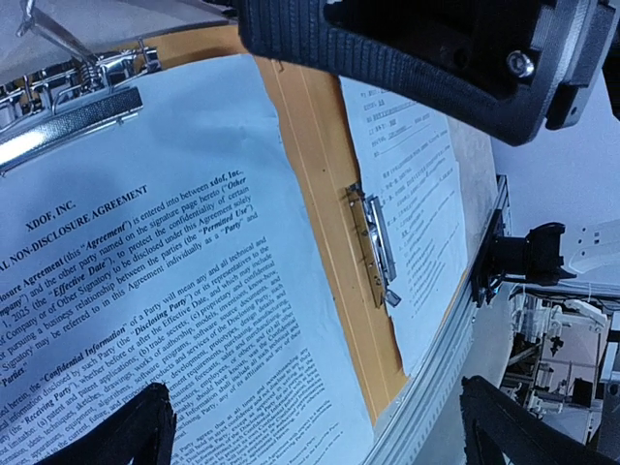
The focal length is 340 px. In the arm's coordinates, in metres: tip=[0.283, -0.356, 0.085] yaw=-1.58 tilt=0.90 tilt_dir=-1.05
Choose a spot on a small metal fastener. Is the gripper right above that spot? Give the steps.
Small metal fastener: at (373, 243)
Where the gripper would land: (201, 346)
Error right in the picture ≈ 0.127 m
Error up in the picture ≈ 0.036 m
Picture right, in the arm's axes = (cos(yaw), sin(yaw)) = (cos(-1.58), sin(-1.58)) = (-0.009, -1.000)
Picture up, in the arm's axes = (-sin(yaw), cos(yaw)) = (1.000, -0.009)
Move = error right * picture right + error up * picture up = 0.127 * (-0.009, -1.000) + 0.036 * (1.000, -0.009) = (0.035, -0.127) m
New position = tip + move = (0.283, -0.356) + (0.035, -0.127) = (0.318, -0.483) m
Distance to move = sqrt(0.035^2 + (-0.127)^2) = 0.132 m
Lined up (within 0.02 m)? 0.132 >= 0.02, so no
